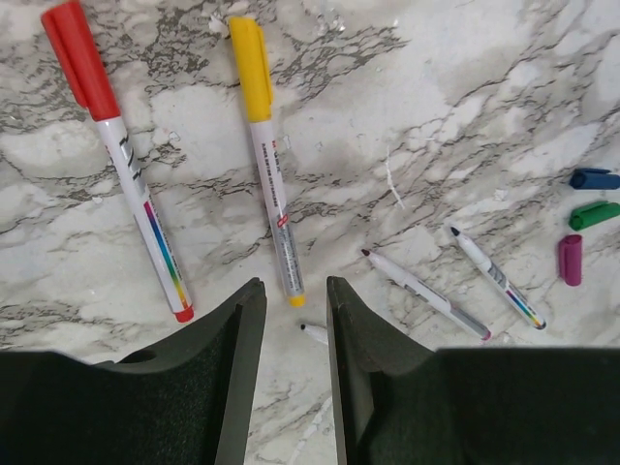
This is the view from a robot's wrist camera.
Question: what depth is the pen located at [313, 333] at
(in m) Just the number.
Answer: 0.222

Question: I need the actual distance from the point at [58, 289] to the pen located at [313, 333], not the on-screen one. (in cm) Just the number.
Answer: 13.1

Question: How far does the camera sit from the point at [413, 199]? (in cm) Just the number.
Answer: 22.2

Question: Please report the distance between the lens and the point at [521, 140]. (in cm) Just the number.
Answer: 23.5

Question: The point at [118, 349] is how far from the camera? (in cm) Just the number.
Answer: 19.1

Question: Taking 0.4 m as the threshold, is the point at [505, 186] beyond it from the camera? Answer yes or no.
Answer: No

